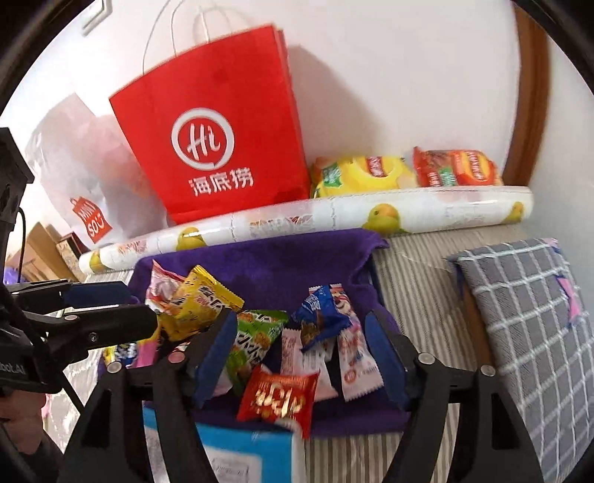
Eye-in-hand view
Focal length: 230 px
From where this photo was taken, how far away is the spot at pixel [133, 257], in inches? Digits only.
11.6
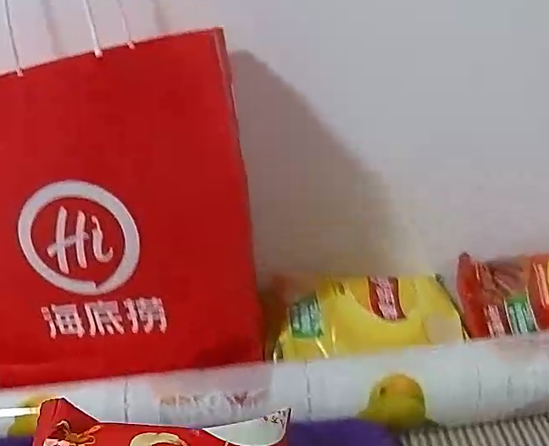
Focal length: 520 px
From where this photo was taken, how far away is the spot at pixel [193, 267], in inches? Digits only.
13.7
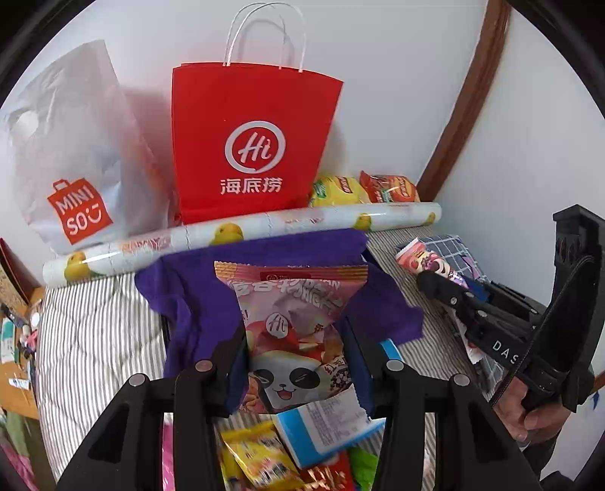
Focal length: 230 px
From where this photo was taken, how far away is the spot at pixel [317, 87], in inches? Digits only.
9.7
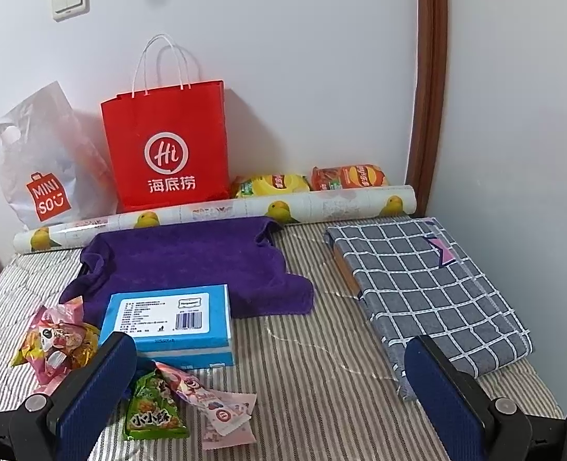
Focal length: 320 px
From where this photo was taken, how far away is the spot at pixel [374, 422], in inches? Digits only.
11.4
